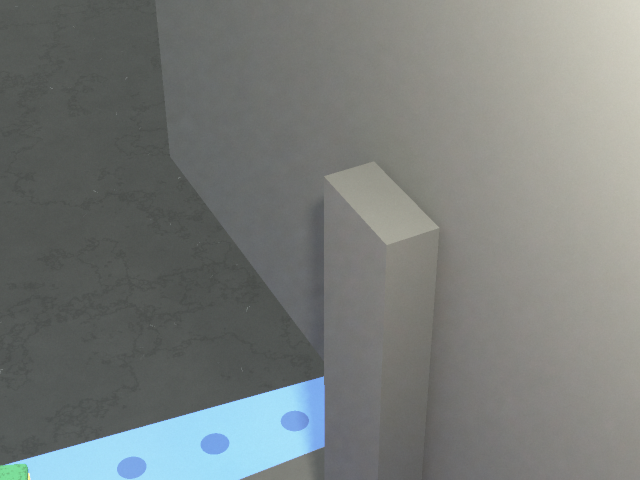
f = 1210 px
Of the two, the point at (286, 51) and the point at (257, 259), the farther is the point at (257, 259).
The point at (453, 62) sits 0.453 metres from the camera.
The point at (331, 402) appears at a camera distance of 0.603 metres.
